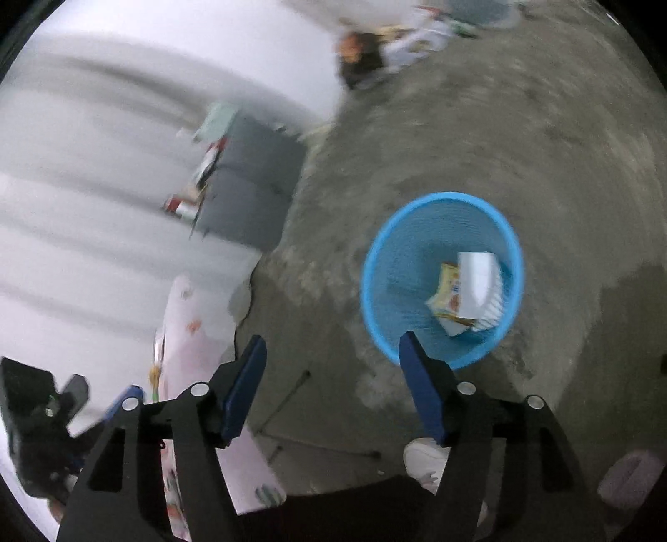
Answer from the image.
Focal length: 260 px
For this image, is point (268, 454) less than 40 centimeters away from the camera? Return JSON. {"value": false}
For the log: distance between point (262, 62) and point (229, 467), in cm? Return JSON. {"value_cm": 133.9}
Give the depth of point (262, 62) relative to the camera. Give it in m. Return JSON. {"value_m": 0.824}
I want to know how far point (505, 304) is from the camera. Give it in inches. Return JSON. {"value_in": 14.1}
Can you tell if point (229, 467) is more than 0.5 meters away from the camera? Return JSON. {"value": false}
